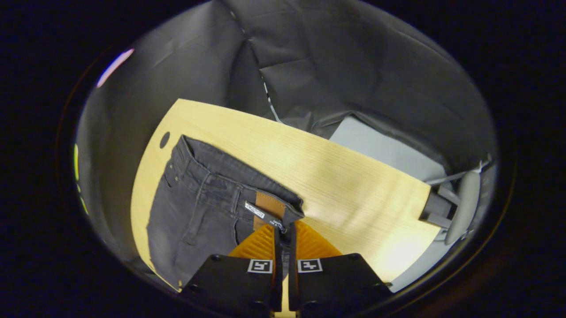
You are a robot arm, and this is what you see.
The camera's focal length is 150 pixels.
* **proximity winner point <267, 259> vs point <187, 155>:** Point <267, 259>.
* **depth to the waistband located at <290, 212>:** 13.6 centimetres.
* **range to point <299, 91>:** 71.4 centimetres.
